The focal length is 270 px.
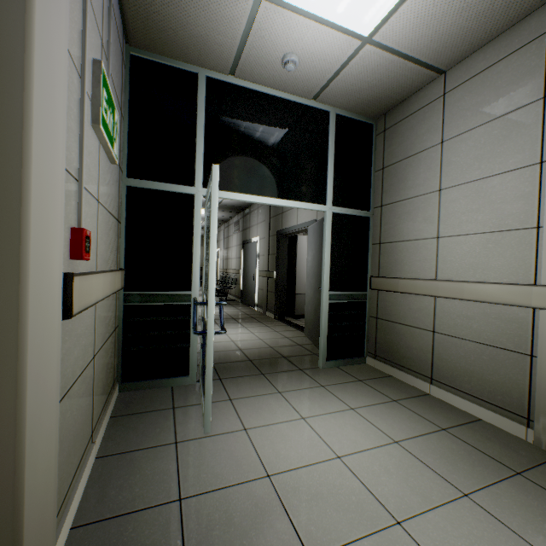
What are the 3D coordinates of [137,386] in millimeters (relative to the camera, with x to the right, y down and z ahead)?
(-1327, 1110, 2680)

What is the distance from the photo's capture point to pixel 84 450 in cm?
156

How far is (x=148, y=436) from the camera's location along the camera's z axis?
1968mm

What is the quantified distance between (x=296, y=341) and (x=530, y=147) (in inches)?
147

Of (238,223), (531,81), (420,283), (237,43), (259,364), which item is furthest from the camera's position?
(238,223)

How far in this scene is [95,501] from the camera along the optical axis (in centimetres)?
142

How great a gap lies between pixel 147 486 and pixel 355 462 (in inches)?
49.6

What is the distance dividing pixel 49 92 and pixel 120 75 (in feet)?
6.41

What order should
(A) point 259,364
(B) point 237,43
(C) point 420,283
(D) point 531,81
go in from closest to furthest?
1. (D) point 531,81
2. (B) point 237,43
3. (C) point 420,283
4. (A) point 259,364

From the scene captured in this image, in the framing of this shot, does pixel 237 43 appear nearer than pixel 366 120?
Yes

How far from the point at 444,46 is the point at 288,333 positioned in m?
4.48

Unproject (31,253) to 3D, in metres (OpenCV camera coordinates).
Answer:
(-0.70, -0.06, 0.79)

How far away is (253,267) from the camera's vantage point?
8.44 metres

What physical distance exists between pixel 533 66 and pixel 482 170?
77 cm

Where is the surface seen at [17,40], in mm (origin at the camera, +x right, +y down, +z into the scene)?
(-697, -635, 745)

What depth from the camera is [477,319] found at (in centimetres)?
244

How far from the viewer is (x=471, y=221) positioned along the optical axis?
98.9 inches

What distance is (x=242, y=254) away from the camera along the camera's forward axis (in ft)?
31.7

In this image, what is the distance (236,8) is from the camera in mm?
2162

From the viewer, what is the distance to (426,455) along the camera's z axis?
187 cm

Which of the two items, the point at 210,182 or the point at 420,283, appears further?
the point at 420,283

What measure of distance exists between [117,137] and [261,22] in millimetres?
1542

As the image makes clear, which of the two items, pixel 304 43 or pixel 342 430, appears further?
pixel 304 43
